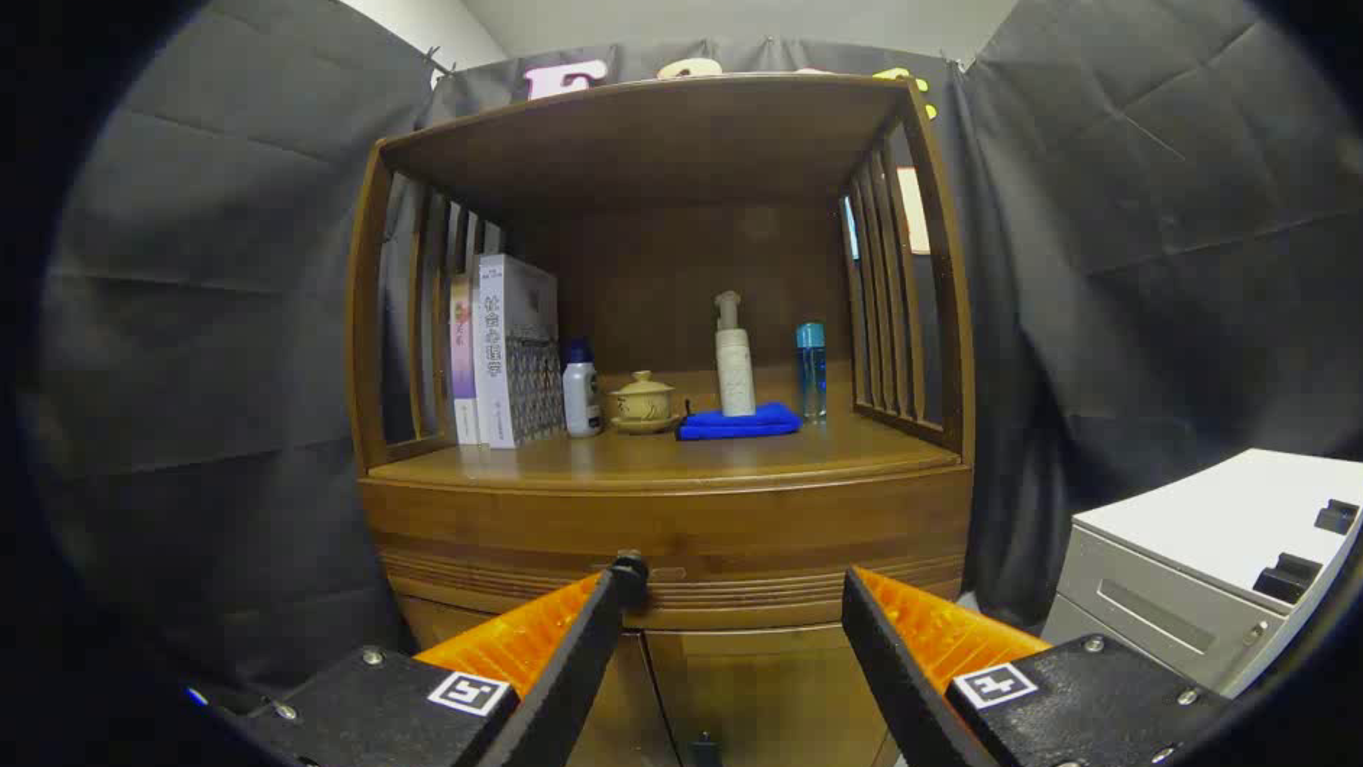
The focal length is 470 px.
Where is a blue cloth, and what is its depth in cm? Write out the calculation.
Position in the image: (777, 421)
Edges: (678, 427), (798, 416)
Apparent size = sqrt((798 - 678)^2 + (427 - 416)^2) = 121 px
Real size: about 13.2 cm
Distance from the camera = focal length * real size / apparent size = 470 * 13.2 / 121 = 51.3 cm
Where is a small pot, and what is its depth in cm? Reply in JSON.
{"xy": [643, 400], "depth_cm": 55.7}
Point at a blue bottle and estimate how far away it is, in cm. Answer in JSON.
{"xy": [809, 335], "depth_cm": 58.2}
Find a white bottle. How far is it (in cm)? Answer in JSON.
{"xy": [732, 339], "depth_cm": 59.7}
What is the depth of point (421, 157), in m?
0.379
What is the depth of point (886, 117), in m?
0.394
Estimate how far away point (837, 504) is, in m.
0.326
